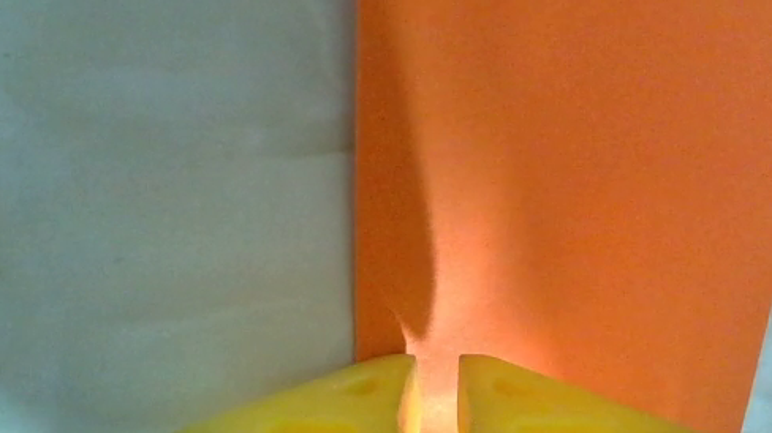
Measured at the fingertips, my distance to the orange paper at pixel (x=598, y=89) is 2.0 in.
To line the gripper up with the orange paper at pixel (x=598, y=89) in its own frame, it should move 0.9 in right and 1.6 in up.
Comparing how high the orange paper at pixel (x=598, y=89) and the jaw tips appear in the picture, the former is higher.
